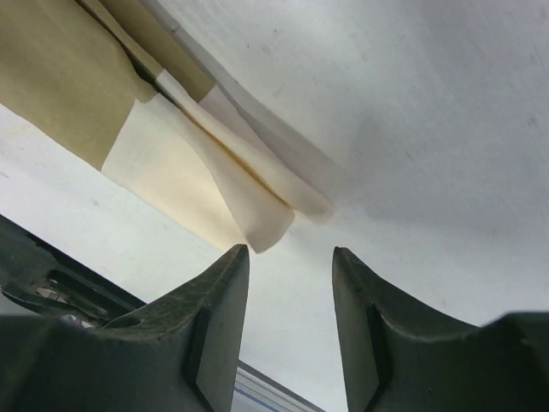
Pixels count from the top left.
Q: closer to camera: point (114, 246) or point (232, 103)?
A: point (232, 103)
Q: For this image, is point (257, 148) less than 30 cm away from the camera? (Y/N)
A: Y
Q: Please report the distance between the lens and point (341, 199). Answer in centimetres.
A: about 16 cm
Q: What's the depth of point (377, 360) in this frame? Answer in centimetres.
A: about 7 cm
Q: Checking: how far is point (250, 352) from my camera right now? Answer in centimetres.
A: about 35 cm
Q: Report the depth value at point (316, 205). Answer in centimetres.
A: about 17 cm
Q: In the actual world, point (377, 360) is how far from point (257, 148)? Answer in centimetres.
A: about 10 cm
